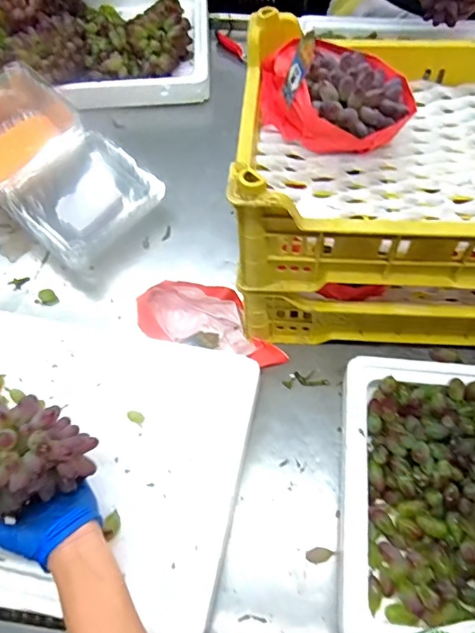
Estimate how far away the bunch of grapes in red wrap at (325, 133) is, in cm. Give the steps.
Edge pixels: (259, 99), (415, 100)
Real size ~ 17.9 cm
Size in pixels = sqrt((415 - 259)**2 + (100 - 99)**2) = 156 px
Focal length ~ 460 px
Distance from the camera = focal length * real size / size in pixels = 460 * 17.9 / 156 = 52.8 cm
